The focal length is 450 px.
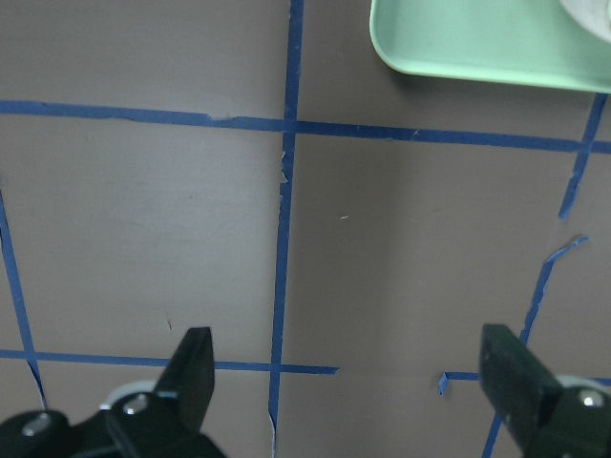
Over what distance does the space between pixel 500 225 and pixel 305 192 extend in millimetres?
171

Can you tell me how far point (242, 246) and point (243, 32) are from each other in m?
0.17

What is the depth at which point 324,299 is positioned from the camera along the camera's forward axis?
411 mm

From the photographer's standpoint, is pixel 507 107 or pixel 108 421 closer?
pixel 108 421

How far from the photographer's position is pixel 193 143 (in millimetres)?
351

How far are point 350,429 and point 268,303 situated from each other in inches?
7.03

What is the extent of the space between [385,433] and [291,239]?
0.25 meters

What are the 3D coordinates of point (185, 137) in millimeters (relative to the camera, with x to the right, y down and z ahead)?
(-100, -71, 350)

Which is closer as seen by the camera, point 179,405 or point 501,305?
point 179,405

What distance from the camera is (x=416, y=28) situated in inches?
12.68

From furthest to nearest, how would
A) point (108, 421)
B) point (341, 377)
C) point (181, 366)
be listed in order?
1. point (341, 377)
2. point (181, 366)
3. point (108, 421)

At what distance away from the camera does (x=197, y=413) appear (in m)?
0.12

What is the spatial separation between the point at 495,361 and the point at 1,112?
381mm

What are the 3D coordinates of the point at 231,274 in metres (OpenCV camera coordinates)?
(-0.073, 0.041, 0.397)

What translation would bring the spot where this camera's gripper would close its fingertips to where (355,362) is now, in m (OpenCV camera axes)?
(0.030, 0.094, 0.281)

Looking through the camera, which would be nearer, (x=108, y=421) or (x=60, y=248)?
(x=108, y=421)

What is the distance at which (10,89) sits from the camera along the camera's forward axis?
1.093 feet

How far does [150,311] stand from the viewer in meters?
0.41

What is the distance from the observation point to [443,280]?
0.41m

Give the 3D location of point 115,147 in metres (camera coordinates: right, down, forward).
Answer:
(-0.156, -0.063, 0.351)

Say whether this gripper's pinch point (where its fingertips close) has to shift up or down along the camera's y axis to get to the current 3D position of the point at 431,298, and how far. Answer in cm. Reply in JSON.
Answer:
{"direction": "down", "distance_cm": 2.6}

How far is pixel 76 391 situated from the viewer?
1.467 feet

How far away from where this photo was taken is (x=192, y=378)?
4.73 inches

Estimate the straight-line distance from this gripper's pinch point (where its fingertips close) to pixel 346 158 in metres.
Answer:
0.22

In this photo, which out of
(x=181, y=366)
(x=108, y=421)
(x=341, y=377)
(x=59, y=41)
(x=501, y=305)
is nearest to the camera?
(x=108, y=421)

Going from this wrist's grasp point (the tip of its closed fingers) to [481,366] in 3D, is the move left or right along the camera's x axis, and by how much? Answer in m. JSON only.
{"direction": "right", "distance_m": 0.043}

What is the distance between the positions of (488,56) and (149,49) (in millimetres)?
249
